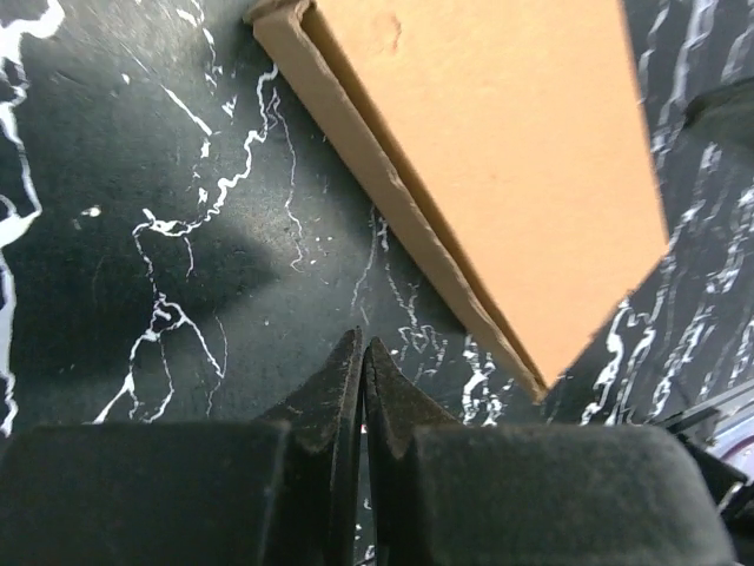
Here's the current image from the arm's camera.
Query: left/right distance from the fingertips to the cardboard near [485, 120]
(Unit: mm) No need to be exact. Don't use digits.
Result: Thirty-six millimetres to the right.
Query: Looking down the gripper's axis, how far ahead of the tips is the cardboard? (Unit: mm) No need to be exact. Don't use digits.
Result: Forty-three millimetres.
